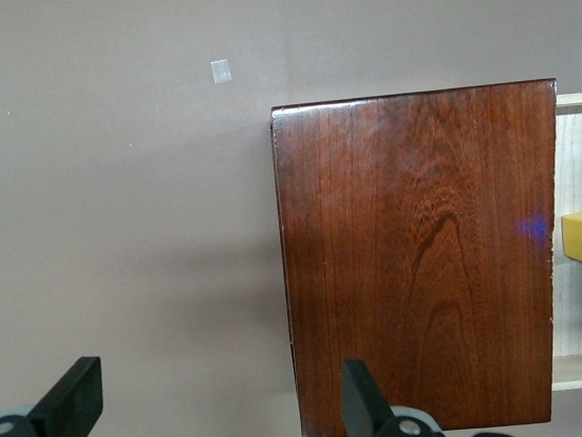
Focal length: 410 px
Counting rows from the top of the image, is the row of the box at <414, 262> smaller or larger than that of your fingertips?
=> Smaller.
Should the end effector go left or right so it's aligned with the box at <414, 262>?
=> Right.
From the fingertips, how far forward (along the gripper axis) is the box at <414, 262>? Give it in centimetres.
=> 22.8 cm.
